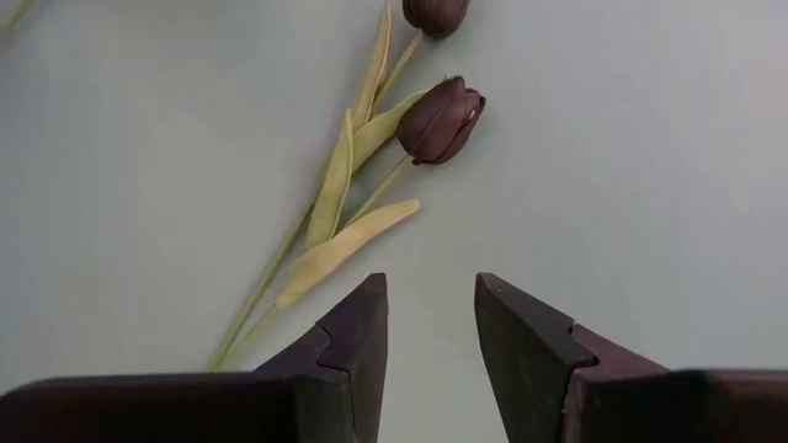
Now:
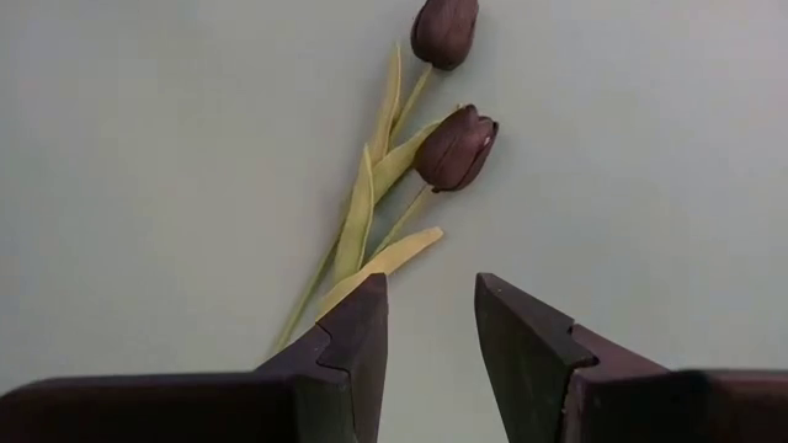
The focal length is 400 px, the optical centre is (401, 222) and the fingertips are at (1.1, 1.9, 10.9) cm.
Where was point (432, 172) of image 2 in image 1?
[413, 143]
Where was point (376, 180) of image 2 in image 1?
[356, 146]
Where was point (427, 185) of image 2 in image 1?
[408, 156]
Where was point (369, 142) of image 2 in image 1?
[352, 107]
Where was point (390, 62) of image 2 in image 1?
[380, 24]
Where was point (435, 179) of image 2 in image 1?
[416, 150]
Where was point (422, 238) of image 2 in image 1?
[400, 209]
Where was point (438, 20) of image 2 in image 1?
out of view
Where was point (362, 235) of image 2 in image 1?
[338, 201]
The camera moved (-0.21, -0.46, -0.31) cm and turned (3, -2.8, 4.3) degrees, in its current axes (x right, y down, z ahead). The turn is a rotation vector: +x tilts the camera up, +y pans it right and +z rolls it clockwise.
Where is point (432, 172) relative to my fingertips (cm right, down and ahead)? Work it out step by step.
Same point in image 1: (413, 143)
Lens distortion: small
With the camera's turn undone = (413, 143) rotated by (-3, 2.8, -4.3) degrees = (427, 163)
Shift in y = 163 − 172 = -9 px, too small to triangulate
Estimated depth ≈ 20.6 cm
Right of the camera = (x − centre x) × depth ÷ focal length = (432 − 401) × 20.6 ÷ 400 = 1.6 cm
Down from the camera = (y − centre y) × depth ÷ focal length = (172 − 222) × 20.6 ÷ 400 = -2.6 cm
Offset = (right, down, depth) − fingertips = (1.6, -2.6, 20.6) − (1.1, 1.9, 10.9) = (0.5, -4.5, 9.7) cm
Would closing now pinch that exact spot? no
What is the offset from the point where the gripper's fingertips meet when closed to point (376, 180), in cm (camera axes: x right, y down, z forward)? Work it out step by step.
Same point in image 1: (356, 146)
Lens distortion: small
With the camera's turn undone = (356, 146) rotated by (-3, 2.8, -4.3) degrees = (371, 171)
Shift in y = 171 − 180 = -9 px, too small to triangulate
Estimated depth ≈ 22.1 cm
Right of the camera = (x − centre x) × depth ÷ focal length = (376 − 401) × 22.1 ÷ 400 = -1.4 cm
Down from the camera = (y − centre y) × depth ÷ focal length = (180 − 222) × 22.1 ÷ 400 = -2.3 cm
Offset = (right, down, depth) − fingertips = (-1.4, -2.3, 22.1) − (1.1, 1.9, 10.9) = (-2.5, -4.2, 11.2) cm
Would closing now pinch that exact spot? no
